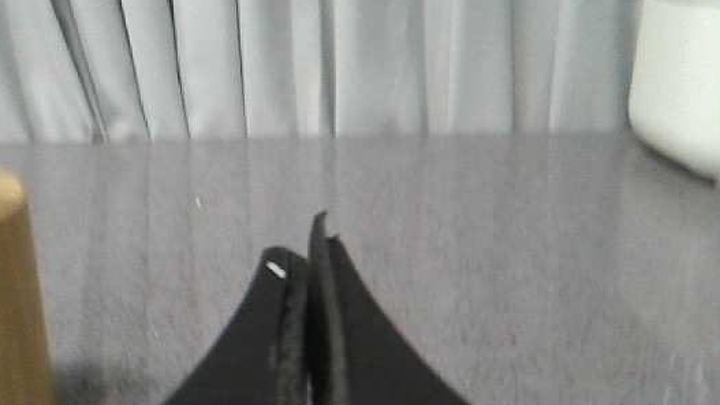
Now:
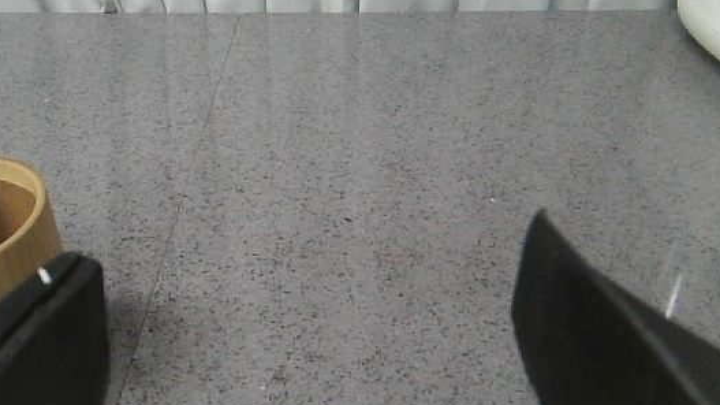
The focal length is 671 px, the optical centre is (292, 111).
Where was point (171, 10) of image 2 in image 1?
[155, 139]
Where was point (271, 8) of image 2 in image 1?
[251, 136]
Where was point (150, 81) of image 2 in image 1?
[132, 190]
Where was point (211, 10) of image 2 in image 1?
[194, 139]
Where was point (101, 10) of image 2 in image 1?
[88, 140]
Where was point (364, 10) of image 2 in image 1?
[339, 136]
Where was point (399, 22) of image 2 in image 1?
[373, 142]
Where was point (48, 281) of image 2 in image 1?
on the gripper
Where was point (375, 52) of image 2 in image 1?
[350, 164]
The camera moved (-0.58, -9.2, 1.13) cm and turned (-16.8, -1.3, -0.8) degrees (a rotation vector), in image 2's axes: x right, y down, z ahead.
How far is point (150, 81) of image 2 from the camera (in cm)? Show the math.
Match in image 1: (132, 190)
Lens distortion: small
With the camera's turn undone = (132, 190) rotated by (16.8, 1.3, 0.8) degrees = (147, -10)
Disparity in y = -10 - 81 = -91 px
Pixels from centre = -10 - 111 = -121 px
Depth = (focal length * move down - pixels from centre * move ahead) / disparity = (671 * (-9.2) - (-121) * 1.13) / (-91) = (-6173.2 - (-136.73)) / (-91) = -6036.47 / (-91) = 66.3 cm
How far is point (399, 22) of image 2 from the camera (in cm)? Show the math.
Match in image 1: (373, 142)
Lens distortion: small
With the camera's turn undone = (373, 142) rotated by (16.8, 1.3, 0.8) degrees = (392, -57)
Disparity in y = -57 - 22 = -79 px
Pixels from centre = -57 - 111 = -168 px
Depth = (focal length * move down - pixels from centre * move ahead) / disparity = (671 * (-9.2) - (-168) * 1.13) / (-79) = (-6173.2 - (-189.84)) / (-79) = -5983.36 / (-79) = 75.7 cm
